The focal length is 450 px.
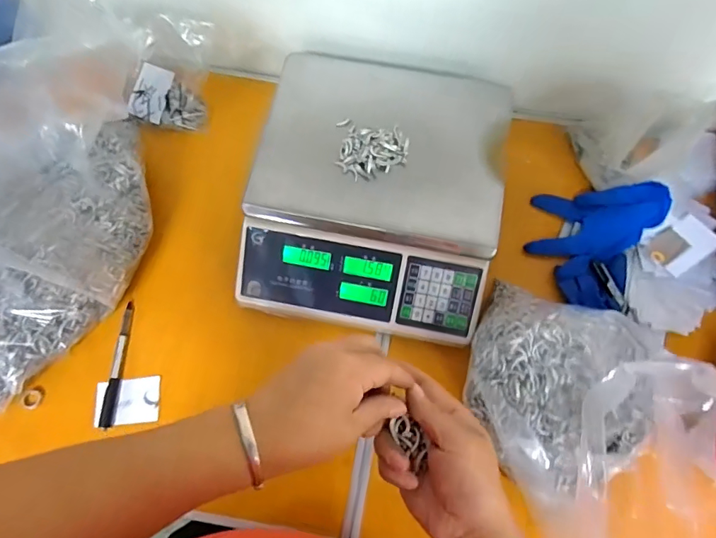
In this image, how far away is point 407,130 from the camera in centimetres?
54.6

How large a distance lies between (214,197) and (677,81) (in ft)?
6.756

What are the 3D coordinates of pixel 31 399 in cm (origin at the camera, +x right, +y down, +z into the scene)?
(-39.0, 15.6, 54.0)

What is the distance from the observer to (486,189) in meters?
0.515

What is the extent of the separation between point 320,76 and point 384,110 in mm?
89

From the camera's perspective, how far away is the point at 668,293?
1.864 ft

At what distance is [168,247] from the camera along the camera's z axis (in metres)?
0.611

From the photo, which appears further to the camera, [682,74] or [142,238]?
[682,74]

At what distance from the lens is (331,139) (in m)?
0.526

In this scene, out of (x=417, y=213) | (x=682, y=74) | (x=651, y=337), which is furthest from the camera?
(x=682, y=74)

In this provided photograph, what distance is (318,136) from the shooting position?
1.718 ft

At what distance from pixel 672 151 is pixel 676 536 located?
40.5cm

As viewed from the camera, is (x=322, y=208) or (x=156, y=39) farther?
(x=156, y=39)

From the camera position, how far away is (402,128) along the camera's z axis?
21.51 inches

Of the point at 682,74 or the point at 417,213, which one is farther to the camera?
the point at 682,74

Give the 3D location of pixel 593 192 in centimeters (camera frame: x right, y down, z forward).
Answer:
(32.1, -10.4, 61.5)

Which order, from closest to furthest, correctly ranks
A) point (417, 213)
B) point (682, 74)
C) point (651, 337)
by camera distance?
1. point (417, 213)
2. point (651, 337)
3. point (682, 74)

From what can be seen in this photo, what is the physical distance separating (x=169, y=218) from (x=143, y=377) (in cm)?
21.3

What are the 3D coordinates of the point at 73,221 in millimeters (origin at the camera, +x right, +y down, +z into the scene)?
(-340, -56, 542)

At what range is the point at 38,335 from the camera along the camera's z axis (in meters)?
0.530

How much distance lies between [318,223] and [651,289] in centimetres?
42.8

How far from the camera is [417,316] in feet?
1.756

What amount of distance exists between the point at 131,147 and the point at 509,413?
0.545m
